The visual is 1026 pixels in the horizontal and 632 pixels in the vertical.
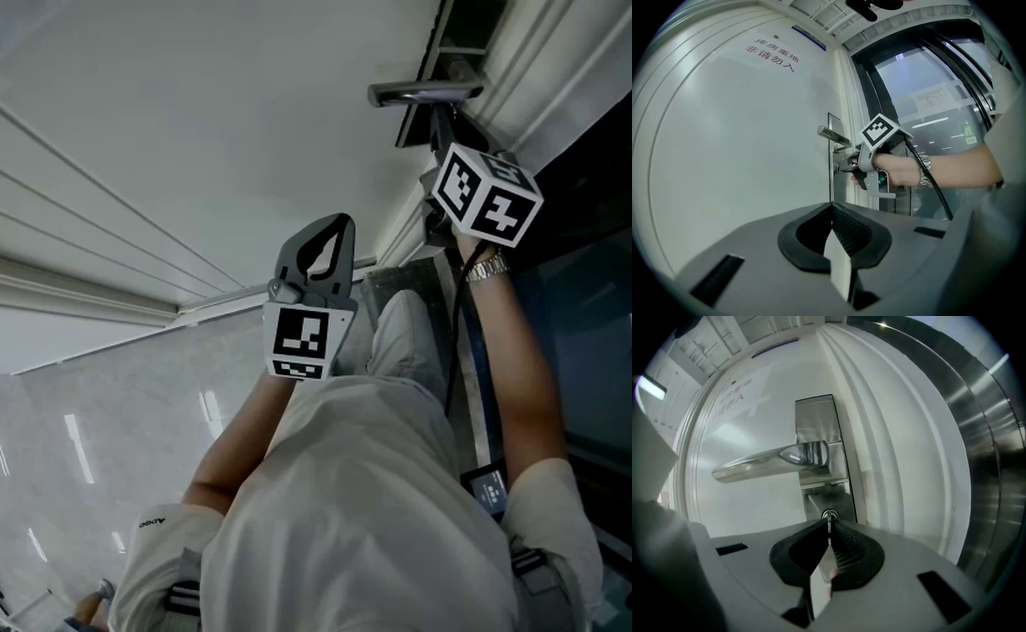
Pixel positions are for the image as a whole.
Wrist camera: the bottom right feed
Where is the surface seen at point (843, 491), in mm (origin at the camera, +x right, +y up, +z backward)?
(17, -23, -114)

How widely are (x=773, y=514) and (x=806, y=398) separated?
0.210 meters

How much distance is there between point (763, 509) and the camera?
129 mm

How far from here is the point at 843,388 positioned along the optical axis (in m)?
0.127

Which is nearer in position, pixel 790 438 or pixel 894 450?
pixel 894 450

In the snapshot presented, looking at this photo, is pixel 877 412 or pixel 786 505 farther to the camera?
pixel 786 505

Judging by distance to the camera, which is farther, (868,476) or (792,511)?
(792,511)

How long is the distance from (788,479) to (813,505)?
0.053 metres

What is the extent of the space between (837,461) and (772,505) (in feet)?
0.399

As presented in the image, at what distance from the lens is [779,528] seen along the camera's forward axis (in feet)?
0.409

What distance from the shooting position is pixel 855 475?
0.122 m

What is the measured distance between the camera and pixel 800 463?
0.065 meters

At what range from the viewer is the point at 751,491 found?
0.433 ft

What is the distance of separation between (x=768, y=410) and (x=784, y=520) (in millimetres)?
206

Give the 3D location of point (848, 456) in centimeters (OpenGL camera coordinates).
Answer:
(2.6, 2.4, -12.6)

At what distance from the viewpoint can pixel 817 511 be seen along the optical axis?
0.116m

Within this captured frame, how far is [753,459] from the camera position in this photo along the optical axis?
0.063 m
